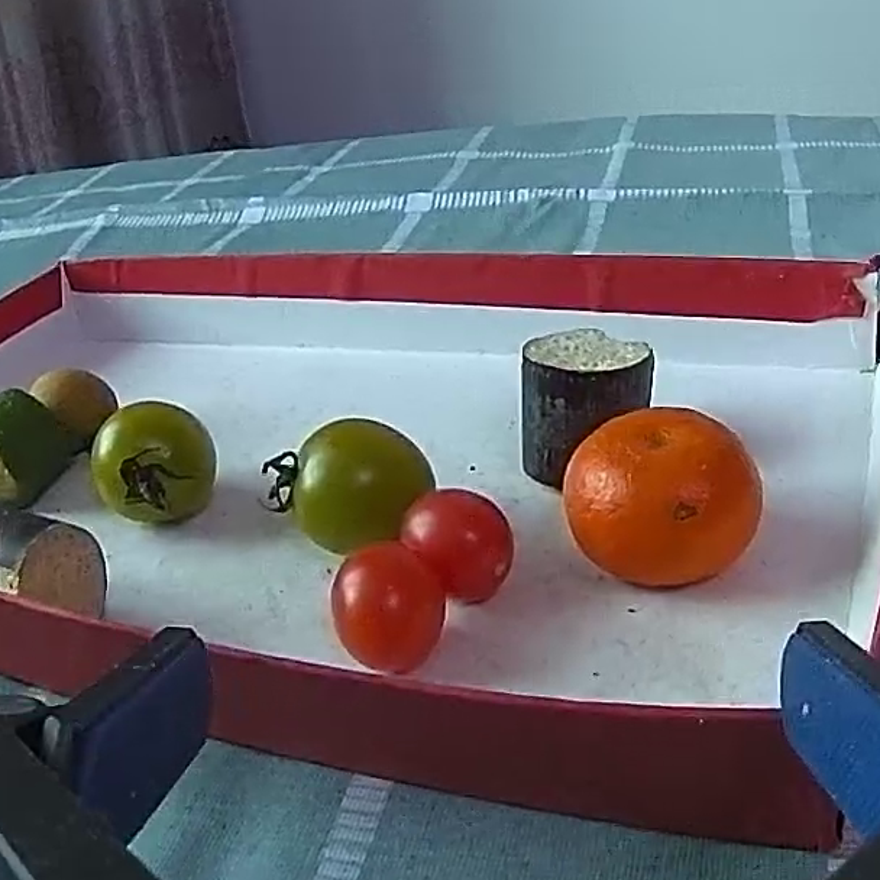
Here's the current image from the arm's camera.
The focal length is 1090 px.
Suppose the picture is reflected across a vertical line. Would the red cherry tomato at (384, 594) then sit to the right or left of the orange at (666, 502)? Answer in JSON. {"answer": "right"}
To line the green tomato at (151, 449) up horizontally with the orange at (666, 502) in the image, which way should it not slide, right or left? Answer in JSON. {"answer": "left"}
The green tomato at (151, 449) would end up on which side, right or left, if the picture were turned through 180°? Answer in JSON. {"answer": "right"}
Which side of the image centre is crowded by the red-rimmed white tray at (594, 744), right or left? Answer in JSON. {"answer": "right"}
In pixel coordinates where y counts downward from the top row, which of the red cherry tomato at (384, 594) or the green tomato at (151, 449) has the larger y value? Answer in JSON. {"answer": "the red cherry tomato"}
